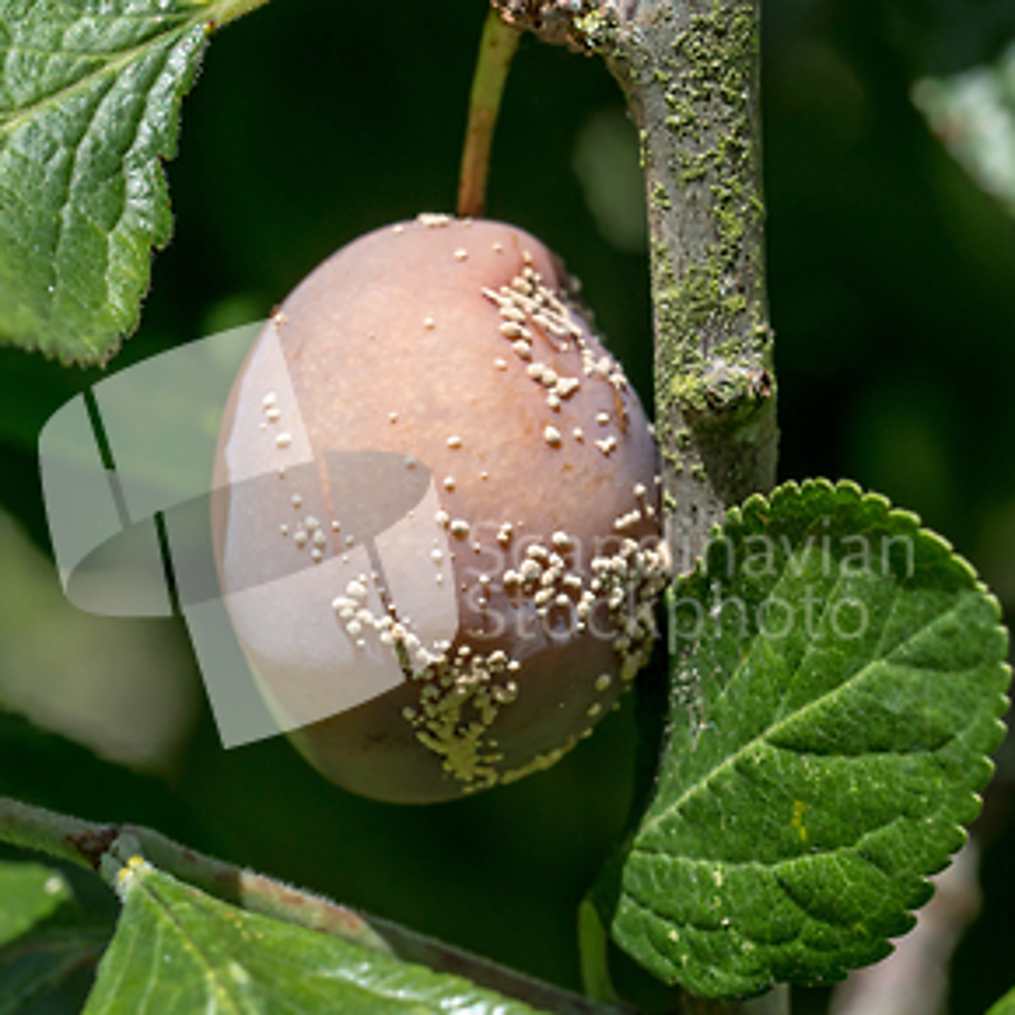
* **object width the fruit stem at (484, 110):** 0.2 cm
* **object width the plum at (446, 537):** 3.3 cm
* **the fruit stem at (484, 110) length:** 1.6 cm
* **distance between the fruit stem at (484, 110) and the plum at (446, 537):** 3.7 cm
